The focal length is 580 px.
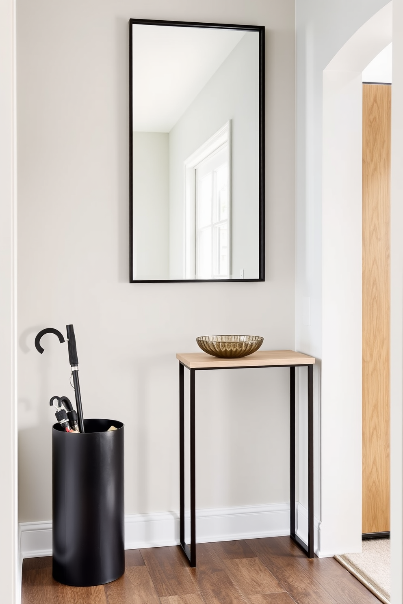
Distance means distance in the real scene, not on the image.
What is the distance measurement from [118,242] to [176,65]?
0.86m

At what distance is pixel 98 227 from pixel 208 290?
1.94ft

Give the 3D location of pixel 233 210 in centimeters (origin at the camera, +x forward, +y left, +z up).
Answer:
(274, -15, 44)

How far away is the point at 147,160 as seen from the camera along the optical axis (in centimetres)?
264

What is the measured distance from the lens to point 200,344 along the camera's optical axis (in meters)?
2.49

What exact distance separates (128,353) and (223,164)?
1.00 metres

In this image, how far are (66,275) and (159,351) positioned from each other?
1.80 ft

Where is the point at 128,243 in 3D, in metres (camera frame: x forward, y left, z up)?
(2.66, 0.34, 0.27)

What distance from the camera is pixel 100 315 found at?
104 inches

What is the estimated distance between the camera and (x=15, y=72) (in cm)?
180

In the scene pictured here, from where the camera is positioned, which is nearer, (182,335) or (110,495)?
(110,495)

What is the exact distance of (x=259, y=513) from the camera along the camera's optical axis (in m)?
2.80

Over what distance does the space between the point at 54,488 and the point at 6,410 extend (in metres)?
1.14

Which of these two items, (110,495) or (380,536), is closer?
(110,495)

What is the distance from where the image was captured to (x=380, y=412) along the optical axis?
271 centimetres

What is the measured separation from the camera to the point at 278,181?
2.79 metres

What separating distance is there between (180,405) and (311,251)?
3.01ft

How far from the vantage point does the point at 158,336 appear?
2705 mm

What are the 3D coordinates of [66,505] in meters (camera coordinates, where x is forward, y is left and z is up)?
(2.28, 0.53, -0.80)

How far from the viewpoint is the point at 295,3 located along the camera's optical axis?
2.77 meters

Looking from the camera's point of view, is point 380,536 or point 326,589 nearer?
point 326,589
